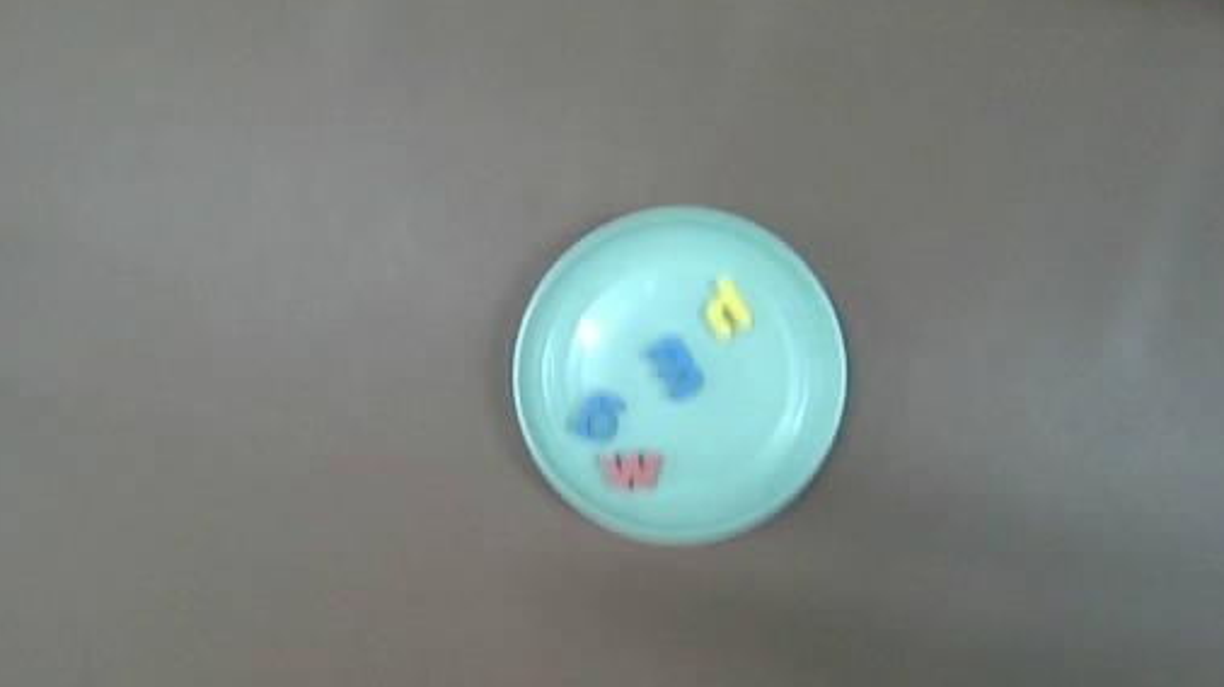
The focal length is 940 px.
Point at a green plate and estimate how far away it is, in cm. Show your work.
Location: (680, 347)
Endpoints: (679, 209), (679, 543)
Size in the image = 543 - 209 = 334 px
Actual size: about 20.3 cm
Distance = focal length * actual size / size in the image = 940 * 20.3 / 334 = 57.1 cm
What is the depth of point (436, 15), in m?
0.59
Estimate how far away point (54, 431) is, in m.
0.62
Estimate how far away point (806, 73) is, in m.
0.58
